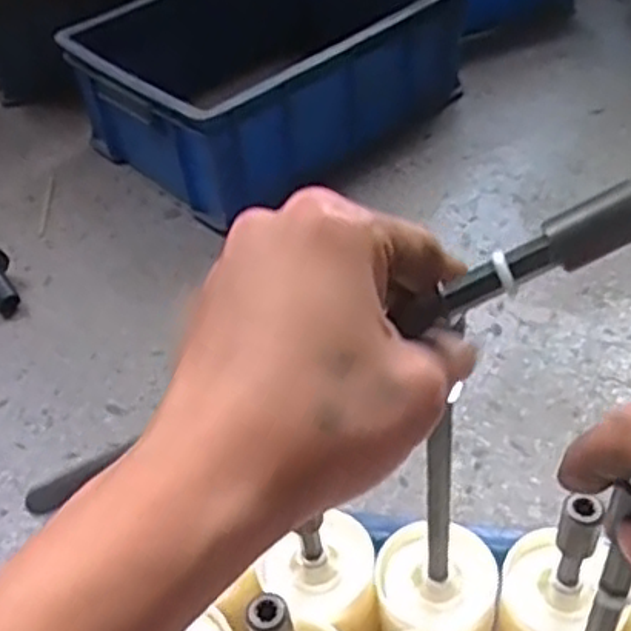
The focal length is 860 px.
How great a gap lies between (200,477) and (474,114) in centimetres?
92.9

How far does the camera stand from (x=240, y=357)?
0.23 meters

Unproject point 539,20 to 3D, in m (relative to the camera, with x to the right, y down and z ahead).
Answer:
(0.318, -0.419, 1.233)

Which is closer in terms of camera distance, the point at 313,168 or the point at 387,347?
the point at 387,347

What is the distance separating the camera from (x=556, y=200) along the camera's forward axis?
92.8cm

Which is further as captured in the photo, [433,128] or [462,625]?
[433,128]

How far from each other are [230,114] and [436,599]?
21.90 inches

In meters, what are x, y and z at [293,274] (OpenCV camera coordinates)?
(-0.006, -0.011, 0.235)

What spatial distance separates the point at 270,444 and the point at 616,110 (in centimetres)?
94.1

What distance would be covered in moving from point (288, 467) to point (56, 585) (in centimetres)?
6.0

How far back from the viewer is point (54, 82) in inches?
46.95

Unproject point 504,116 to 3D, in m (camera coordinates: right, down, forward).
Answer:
(0.228, -0.241, 1.047)

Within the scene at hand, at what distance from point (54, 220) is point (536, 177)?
54.8 centimetres

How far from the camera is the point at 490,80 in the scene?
1.12 metres

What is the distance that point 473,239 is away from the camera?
2.960ft

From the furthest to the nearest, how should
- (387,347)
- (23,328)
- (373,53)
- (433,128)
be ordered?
(433,128) → (373,53) → (23,328) → (387,347)

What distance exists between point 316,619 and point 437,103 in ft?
2.52

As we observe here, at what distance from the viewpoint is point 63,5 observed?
1.19 meters

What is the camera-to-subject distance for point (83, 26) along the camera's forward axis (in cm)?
102.6

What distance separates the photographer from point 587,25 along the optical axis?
1212 mm

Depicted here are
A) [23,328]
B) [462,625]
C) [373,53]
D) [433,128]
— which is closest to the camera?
[462,625]

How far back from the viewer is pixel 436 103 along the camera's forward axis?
3.476 ft
